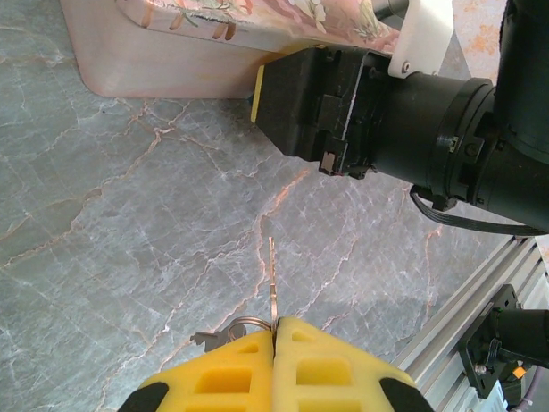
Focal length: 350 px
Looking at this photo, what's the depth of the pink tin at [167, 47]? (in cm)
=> About 17.5 cm
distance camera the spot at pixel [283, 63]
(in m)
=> About 0.198 m
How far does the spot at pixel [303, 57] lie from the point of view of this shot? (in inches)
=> About 7.3 in
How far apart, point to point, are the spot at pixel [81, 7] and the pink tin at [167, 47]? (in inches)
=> About 2.1 in
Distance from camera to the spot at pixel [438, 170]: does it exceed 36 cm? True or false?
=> False
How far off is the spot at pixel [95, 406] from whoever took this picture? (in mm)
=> About 171 mm
